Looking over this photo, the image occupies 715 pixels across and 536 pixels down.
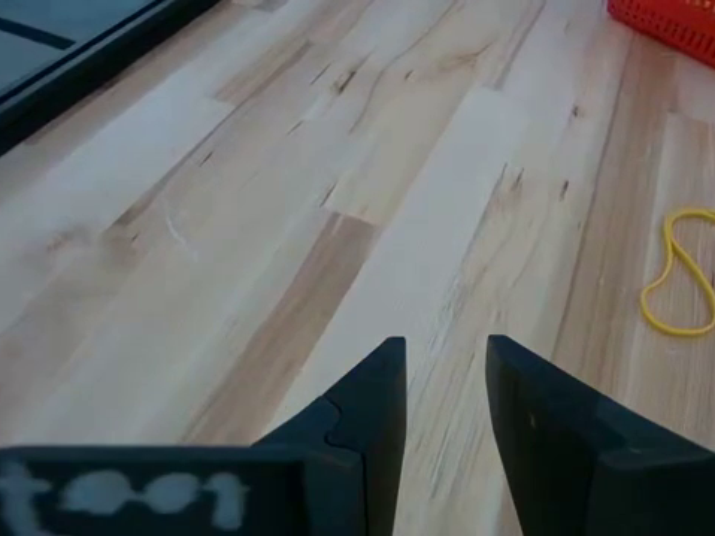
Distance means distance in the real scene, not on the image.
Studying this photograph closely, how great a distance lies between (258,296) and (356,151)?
0.112m

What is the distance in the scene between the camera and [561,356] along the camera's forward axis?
20.7 centimetres

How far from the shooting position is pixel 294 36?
377 millimetres

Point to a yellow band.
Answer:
(672, 230)

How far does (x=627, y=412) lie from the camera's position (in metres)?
0.066

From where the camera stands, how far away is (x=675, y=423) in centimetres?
18.5

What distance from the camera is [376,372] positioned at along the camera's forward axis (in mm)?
85

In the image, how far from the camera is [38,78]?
1.055 ft

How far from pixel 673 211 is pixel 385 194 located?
0.534 ft

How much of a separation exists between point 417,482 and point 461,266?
0.347 feet

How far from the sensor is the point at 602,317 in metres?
0.217

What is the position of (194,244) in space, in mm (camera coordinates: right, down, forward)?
(-82, -12, 256)

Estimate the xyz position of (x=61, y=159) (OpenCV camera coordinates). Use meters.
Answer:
(-0.171, -0.064, 0.300)

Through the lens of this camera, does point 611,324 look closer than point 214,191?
Yes

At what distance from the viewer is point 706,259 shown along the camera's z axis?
234mm

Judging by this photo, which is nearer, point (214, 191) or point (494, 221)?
point (494, 221)

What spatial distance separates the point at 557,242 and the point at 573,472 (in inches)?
7.96

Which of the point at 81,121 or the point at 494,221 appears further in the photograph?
the point at 81,121
